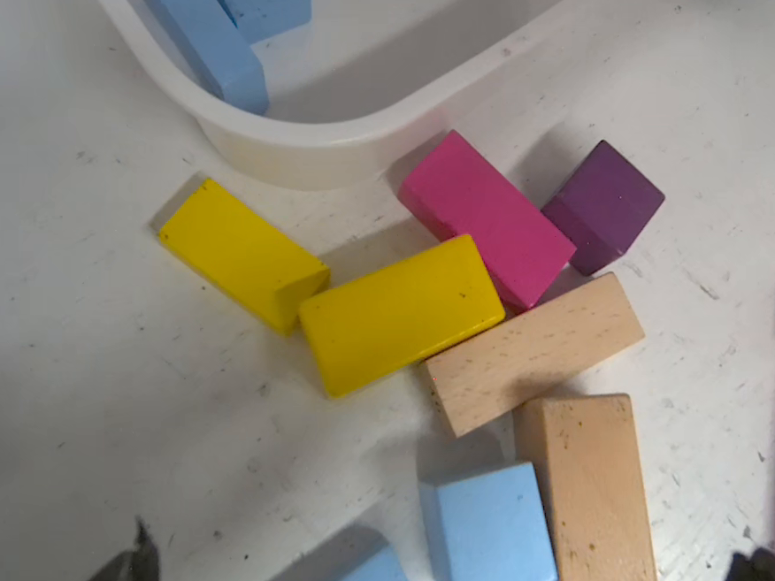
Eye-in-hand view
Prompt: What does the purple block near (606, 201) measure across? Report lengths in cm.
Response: About 2.9 cm across.

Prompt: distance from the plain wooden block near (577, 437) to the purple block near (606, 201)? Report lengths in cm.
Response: My estimate is 7.3 cm.

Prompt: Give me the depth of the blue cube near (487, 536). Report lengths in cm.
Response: 16.4 cm or so.

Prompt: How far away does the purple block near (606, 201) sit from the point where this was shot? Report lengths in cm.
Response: I'd estimate 20.2 cm.

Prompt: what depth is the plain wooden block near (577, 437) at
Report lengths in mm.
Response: Roughly 176 mm.

